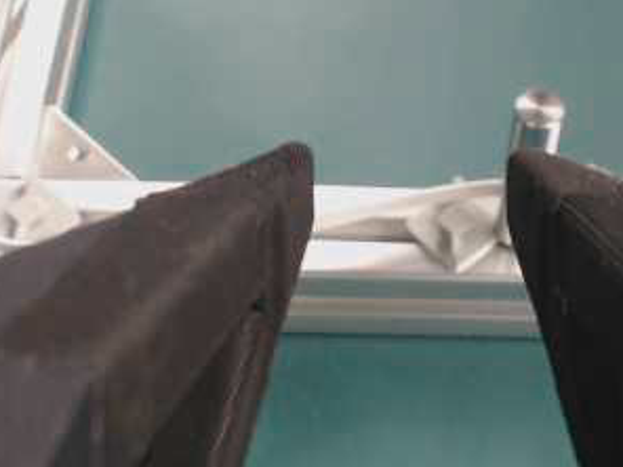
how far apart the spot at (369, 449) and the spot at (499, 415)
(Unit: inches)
Just about 1.4 inches.
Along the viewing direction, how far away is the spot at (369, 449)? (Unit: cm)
I'd say 35.7 centimeters.
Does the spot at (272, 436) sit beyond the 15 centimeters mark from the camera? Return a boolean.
true
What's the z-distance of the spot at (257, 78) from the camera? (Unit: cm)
Maybe 43.1 centimeters.
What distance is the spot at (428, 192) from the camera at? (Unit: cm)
The spot at (428, 192) sits about 36.9 centimeters away.
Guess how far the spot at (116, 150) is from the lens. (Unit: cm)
Estimated at 41.4 centimeters.
